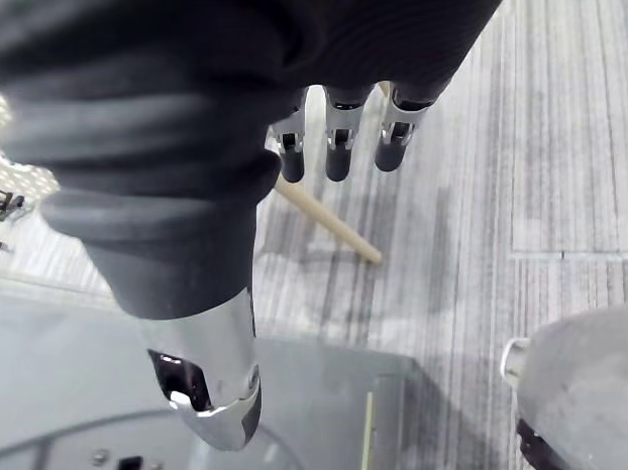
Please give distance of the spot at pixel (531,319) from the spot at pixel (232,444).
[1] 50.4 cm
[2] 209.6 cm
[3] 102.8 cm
[1] 50.4 cm
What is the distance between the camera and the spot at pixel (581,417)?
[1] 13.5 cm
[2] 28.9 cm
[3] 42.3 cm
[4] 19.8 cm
[1] 13.5 cm
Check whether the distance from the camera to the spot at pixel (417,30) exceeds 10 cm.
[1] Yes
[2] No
[2] No
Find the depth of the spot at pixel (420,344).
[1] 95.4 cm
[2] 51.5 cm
[2] 51.5 cm
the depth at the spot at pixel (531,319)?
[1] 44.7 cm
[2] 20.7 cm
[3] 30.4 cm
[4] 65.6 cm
[1] 44.7 cm
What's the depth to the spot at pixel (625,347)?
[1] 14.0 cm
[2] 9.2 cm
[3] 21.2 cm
[2] 9.2 cm
